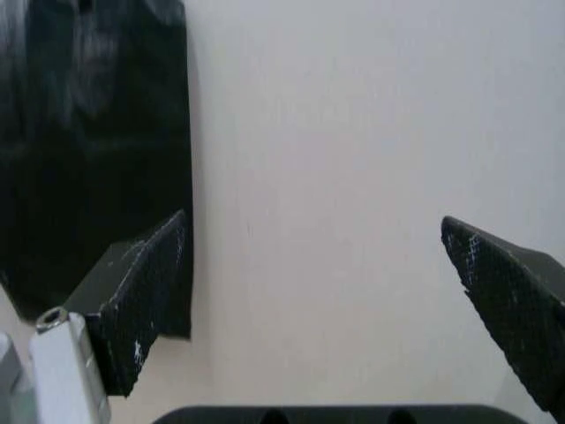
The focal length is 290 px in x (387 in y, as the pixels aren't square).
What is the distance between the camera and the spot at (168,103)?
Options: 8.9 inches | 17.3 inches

17.3 inches

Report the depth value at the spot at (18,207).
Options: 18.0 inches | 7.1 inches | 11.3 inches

18.0 inches

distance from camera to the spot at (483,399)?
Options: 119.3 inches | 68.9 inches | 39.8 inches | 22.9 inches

22.9 inches

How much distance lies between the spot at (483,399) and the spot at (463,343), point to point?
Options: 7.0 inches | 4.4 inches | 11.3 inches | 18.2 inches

4.4 inches

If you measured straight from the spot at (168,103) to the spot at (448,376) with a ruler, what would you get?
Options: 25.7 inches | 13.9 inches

25.7 inches

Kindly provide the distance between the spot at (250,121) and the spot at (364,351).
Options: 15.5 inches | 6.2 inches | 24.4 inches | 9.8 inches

15.5 inches

